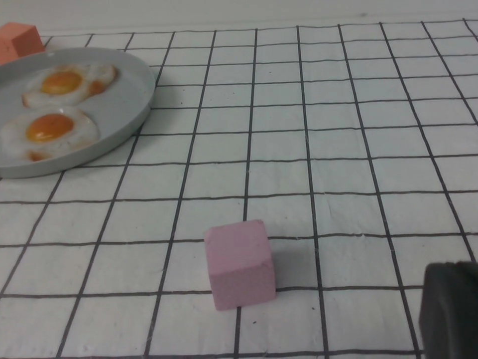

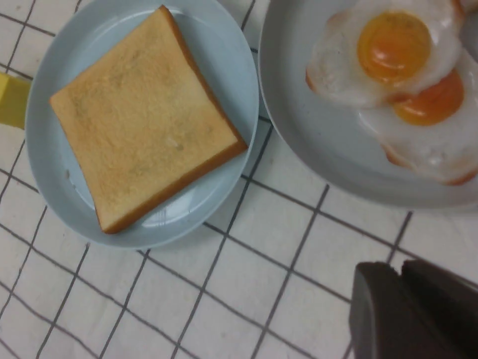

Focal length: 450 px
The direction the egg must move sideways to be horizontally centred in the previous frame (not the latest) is right.
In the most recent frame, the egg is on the right.
